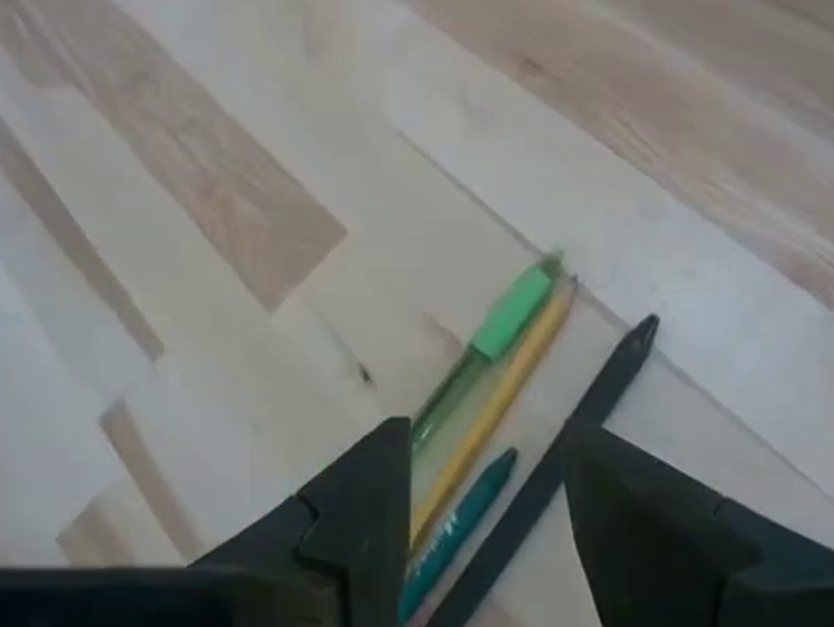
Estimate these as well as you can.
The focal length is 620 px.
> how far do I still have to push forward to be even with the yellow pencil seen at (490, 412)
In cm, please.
That'd be 9.3 cm.
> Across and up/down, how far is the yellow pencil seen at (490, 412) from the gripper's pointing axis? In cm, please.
It's 1.0 cm to the right and 4.3 cm down in the gripper's frame.
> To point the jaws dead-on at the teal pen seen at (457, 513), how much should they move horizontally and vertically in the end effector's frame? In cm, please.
Aligning the claw with the teal pen seen at (457, 513) in the gripper's frame takes 0.2 cm to the left and 7.1 cm down.
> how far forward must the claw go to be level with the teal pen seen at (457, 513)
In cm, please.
Approx. 7.5 cm.
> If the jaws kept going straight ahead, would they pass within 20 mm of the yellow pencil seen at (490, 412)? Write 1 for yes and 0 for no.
0
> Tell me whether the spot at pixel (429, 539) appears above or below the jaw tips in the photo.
In the photo, the spot at pixel (429, 539) is below the jaw tips.
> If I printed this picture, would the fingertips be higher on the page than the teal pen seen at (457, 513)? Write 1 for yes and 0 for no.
1.
